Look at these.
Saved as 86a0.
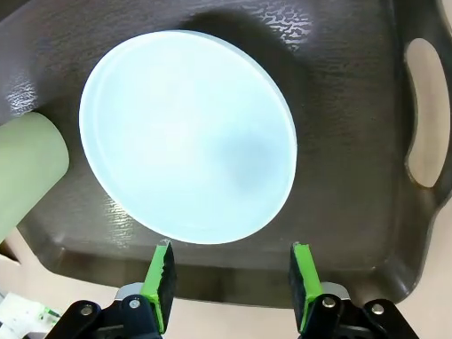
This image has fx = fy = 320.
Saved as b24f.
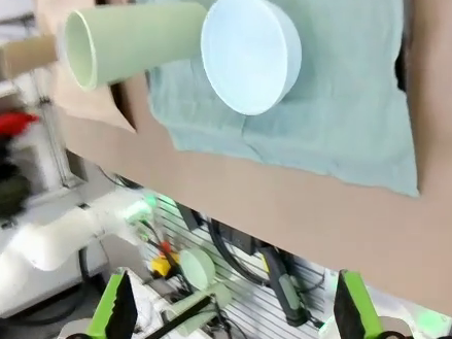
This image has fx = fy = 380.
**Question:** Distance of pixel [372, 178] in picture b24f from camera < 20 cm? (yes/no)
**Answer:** no

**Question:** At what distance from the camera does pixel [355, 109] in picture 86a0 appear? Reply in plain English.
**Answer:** Its depth is about 17.2 cm.

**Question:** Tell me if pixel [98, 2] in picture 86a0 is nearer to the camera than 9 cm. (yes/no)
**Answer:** no

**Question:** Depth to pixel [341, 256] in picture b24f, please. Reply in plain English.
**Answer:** The depth is 45.1 cm.

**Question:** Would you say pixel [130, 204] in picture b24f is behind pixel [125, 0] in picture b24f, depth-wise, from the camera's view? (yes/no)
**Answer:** yes

